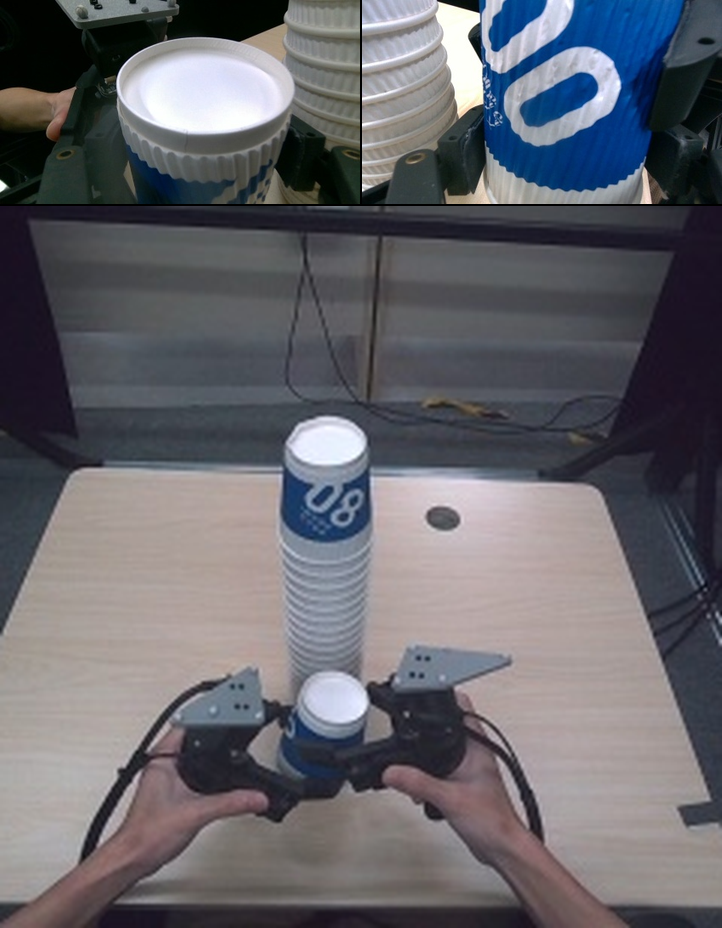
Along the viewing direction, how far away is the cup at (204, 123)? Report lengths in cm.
5.4
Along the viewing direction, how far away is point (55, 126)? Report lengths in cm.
11.3
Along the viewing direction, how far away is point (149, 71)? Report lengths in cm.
7.0
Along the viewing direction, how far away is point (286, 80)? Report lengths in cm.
6.3
